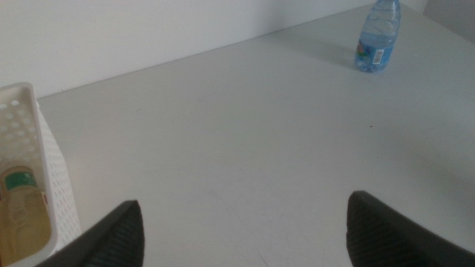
[request] Tell me the along-axis distance from the gripper's tips to the pale-yellow bottle at (22, 211). Use m.
[reply] 0.225
[request] Sideways move to line up with the pale-yellow bottle at (22, 211), please. Use m.
[reply] left: 0.247
